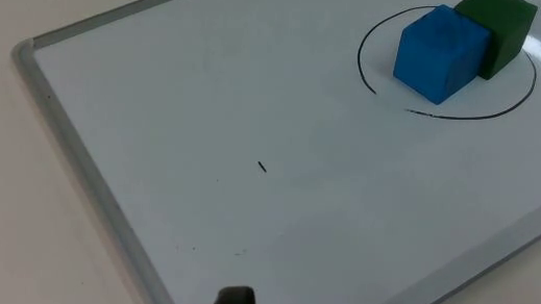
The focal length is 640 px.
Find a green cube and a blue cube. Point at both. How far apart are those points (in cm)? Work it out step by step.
Green cube: at (507, 15), depth: about 51.3 cm
Blue cube: at (444, 46), depth: about 49.0 cm
Gap in the image plane: about 6.3 cm
Depth gap = 51.3 - 49.0 = 2.3 cm
Total distance = sqrt(gap in the image plane^2 + depth gap^2) = sqrt(6.3^2 + 2.3^2) = 6.7 cm
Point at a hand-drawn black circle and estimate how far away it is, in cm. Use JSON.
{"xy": [513, 107], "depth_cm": 52.1}
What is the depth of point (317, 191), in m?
0.468
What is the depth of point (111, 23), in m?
0.595
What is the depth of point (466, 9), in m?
0.518
